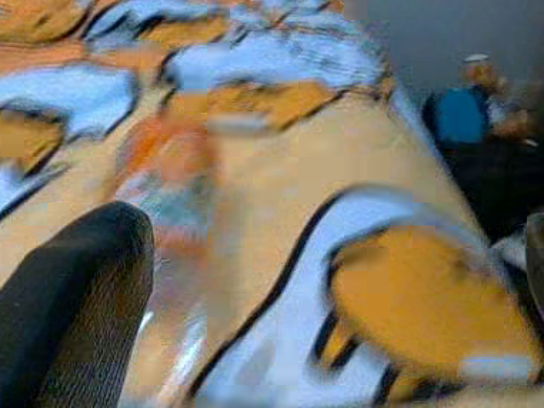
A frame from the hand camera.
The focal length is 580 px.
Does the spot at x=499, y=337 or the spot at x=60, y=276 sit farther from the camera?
spot at x=499, y=337
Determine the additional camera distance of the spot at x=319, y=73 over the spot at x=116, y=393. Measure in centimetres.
44.5
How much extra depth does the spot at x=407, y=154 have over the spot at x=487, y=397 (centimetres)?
18.3
